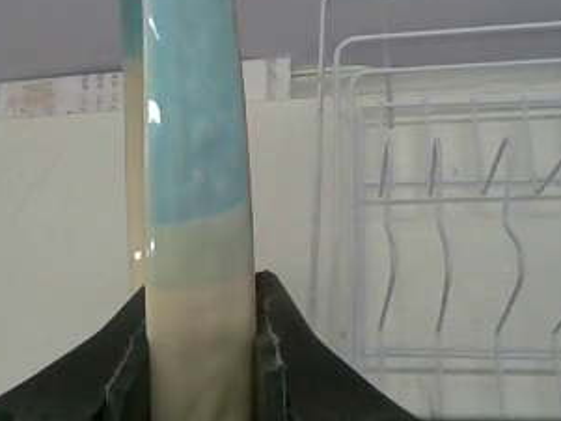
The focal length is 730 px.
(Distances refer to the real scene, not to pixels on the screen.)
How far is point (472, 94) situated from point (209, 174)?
1.450 ft

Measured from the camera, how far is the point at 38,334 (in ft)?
1.526

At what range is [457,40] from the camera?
524mm

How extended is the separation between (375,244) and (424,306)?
5.1 centimetres

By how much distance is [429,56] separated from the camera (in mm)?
534

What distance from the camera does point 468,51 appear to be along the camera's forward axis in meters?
0.527

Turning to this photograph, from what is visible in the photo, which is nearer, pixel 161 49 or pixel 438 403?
pixel 161 49

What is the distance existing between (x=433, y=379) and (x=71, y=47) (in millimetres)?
370

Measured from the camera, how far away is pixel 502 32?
0.518 meters

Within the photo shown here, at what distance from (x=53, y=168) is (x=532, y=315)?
34.3cm

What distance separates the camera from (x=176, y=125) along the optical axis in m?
0.096

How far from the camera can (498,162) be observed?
469 millimetres

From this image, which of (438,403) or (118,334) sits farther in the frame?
(438,403)

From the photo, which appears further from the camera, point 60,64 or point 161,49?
point 60,64

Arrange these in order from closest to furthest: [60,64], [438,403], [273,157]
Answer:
[438,403] < [273,157] < [60,64]

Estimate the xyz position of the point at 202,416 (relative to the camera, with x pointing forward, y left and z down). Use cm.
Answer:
(9.8, 1.1, 2.8)

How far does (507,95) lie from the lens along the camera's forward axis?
1.650 feet

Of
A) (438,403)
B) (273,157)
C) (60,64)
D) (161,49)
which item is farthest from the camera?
(60,64)

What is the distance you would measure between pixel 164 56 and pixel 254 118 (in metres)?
0.432

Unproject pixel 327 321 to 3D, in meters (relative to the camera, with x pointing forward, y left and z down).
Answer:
(0.440, -0.027, 0.066)

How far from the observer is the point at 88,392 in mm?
84

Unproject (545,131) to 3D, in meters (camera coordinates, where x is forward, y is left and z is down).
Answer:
(0.483, -0.172, -0.052)

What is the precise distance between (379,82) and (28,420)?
0.478m
